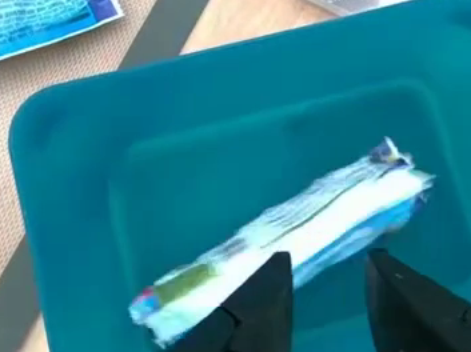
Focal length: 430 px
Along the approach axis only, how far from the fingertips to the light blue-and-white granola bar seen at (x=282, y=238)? 2.5 in
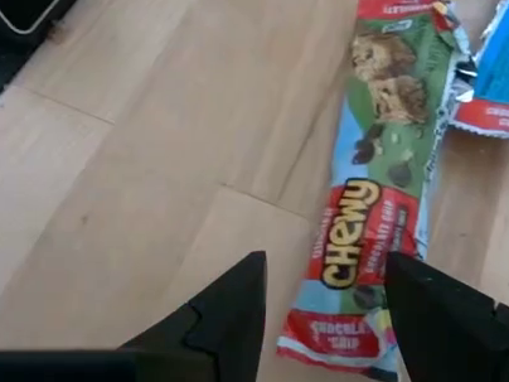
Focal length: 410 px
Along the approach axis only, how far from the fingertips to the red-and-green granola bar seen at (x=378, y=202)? 0.5 in
